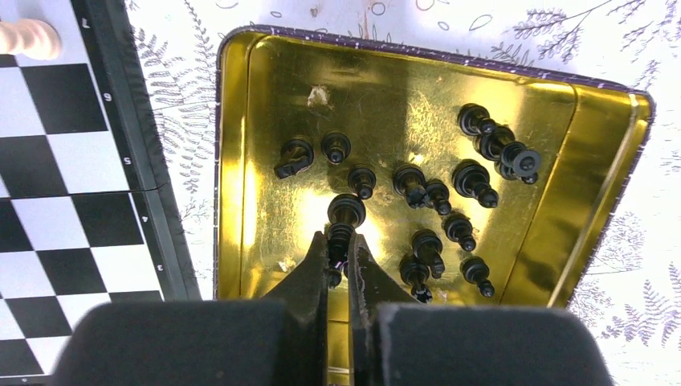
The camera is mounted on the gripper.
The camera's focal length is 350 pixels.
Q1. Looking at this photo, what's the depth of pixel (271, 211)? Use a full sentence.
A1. Measured from the camera, pixel (271, 211) is 20.3 centimeters away.

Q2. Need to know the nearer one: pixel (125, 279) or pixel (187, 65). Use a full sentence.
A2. Between pixel (187, 65) and pixel (125, 279), the nearer to the camera turns out to be pixel (187, 65).

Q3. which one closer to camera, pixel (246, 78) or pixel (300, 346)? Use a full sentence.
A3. Looking at pixel (246, 78) and pixel (300, 346), what sits nearer the lens is pixel (300, 346).

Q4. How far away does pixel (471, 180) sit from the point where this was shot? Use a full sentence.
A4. Pixel (471, 180) has a depth from the camera of 18.5 centimeters.

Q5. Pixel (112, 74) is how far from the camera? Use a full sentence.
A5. Pixel (112, 74) has a depth from the camera of 16.1 centimeters.

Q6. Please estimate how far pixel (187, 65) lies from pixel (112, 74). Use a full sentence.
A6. The Euclidean distance from pixel (187, 65) to pixel (112, 74) measures 3.4 centimeters.

